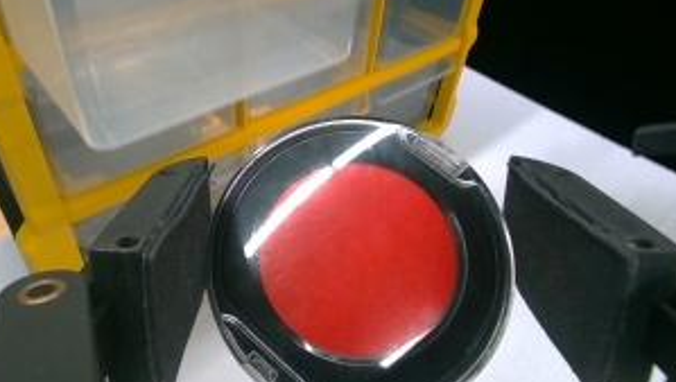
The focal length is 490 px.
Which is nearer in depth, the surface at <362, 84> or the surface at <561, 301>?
the surface at <561, 301>
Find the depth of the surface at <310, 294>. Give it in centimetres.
8.1 cm
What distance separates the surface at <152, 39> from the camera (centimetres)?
15.0 cm
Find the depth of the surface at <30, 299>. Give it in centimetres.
6.3 cm
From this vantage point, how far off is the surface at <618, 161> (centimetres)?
54.3 cm
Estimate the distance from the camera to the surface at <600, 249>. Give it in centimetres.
7.5 cm
